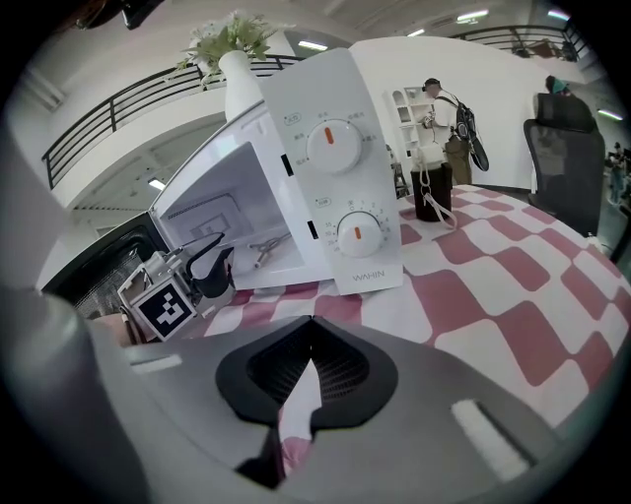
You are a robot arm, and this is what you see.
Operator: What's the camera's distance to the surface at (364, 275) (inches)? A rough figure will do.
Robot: 6 inches
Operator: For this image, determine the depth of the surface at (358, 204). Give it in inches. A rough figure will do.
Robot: 5 inches
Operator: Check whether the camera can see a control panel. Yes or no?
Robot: yes
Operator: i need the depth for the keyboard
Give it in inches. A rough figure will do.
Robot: keyboard not visible
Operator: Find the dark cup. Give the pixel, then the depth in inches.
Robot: (436, 192), 9 inches
